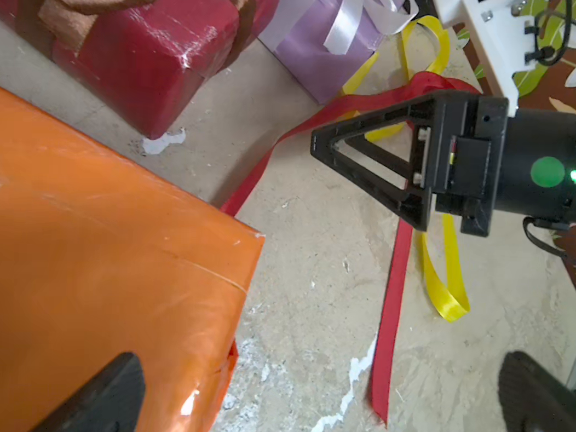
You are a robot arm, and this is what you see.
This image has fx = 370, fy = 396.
Need the left-right offset of the yellow ribbon @ 448,295 wrt the fingertips. Give it in m. Return JSON. Use signs: + is right.
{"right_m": 0.110}
Operator question: how far should I jog the arm left/right and up/down to center on the orange box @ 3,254, in m? Return JSON. Count right and down as positive.
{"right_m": -0.100, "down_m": -0.014}
how far forward must the claw go to be level with the yellow ribbon @ 448,295
Give it in m. Return JSON.
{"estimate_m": 0.188}
